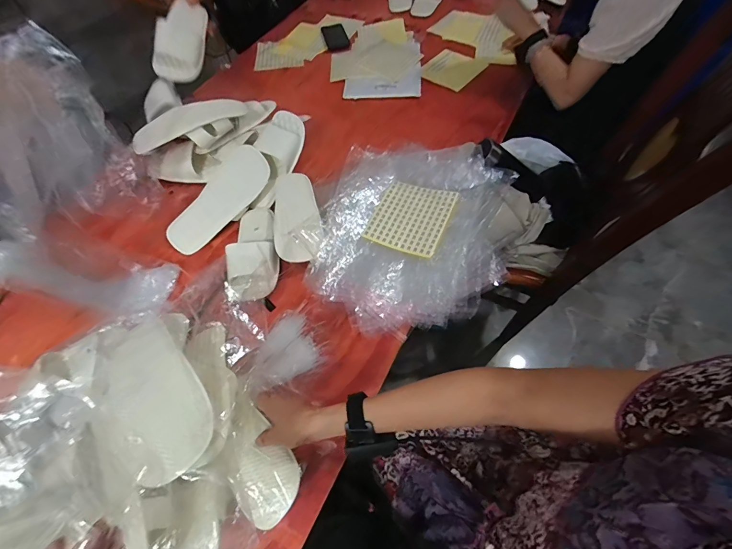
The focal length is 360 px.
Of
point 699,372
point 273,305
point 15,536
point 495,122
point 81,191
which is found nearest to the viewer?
point 699,372

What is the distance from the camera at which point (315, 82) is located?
44.64 inches

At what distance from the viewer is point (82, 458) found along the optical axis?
1.785 ft

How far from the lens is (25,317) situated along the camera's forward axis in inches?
29.58

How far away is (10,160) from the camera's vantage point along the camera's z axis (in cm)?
61.0

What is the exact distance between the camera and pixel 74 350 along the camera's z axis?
0.665 meters

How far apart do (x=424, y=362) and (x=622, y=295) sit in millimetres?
775

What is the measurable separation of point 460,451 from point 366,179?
58.9 cm

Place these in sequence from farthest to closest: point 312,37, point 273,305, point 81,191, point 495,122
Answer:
1. point 312,37
2. point 495,122
3. point 81,191
4. point 273,305

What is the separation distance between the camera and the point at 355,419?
44.3 centimetres

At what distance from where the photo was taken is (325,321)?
0.679 meters

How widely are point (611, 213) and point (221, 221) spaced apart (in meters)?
0.848

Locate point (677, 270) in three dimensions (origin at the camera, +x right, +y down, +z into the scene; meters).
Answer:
(1.092, -0.013, 1.253)

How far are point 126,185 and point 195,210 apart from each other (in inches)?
7.82

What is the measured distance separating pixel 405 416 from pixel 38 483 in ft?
1.729

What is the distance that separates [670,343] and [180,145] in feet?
5.201

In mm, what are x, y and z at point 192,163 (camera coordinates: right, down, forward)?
(-440, -281, 904)

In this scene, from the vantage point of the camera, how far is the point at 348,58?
3.967 feet

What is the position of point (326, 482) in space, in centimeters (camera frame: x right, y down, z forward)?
(-6.2, 32.7, 56.2)

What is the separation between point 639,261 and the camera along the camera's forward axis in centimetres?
128.4

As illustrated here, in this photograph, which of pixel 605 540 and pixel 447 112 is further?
pixel 447 112

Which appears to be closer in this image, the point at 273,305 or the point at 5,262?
the point at 273,305

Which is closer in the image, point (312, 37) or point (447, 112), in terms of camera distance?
point (447, 112)
